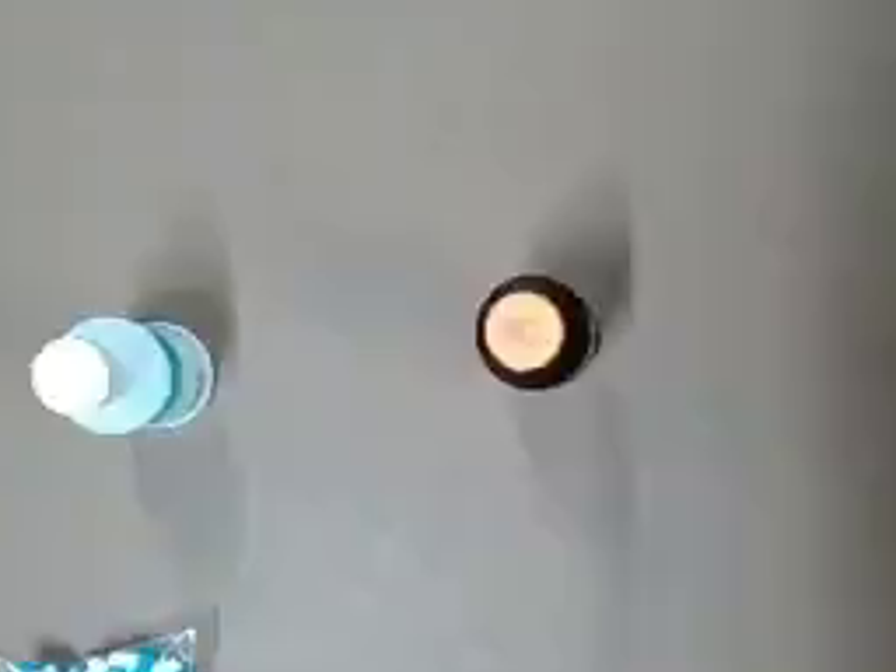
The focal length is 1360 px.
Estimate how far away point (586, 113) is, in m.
0.584
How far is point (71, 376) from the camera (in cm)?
50.5
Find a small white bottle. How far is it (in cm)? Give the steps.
Position in the image: (113, 372)
Endpoints: (122, 320), (122, 432)
Size in pixels = 432 - 320 = 112 px
True size ≈ 4.4 cm
Distance = focal length * true size / size in pixels = 1360 * 4.4 / 112 = 53.4 cm
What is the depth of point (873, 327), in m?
0.591
